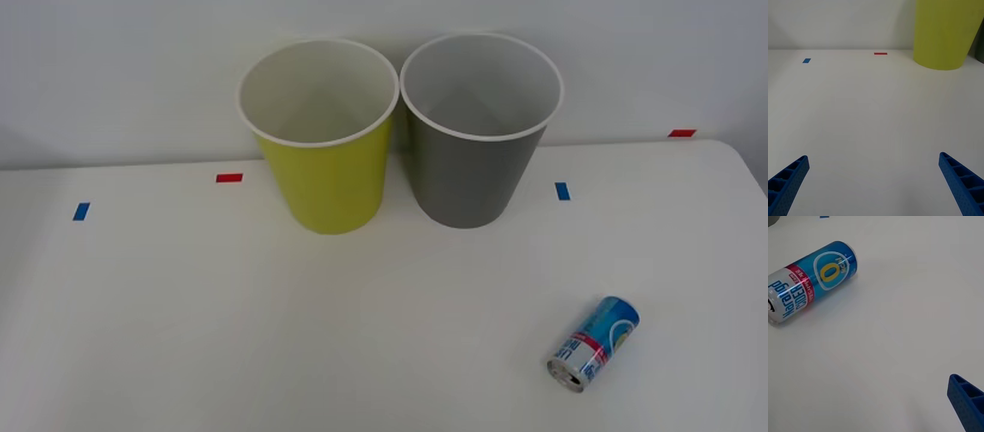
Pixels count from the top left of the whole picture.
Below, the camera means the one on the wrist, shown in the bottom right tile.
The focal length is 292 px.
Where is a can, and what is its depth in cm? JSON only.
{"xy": [806, 280], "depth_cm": 32.7}
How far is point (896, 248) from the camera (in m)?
0.461
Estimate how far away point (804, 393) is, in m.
0.261
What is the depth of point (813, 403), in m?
0.253
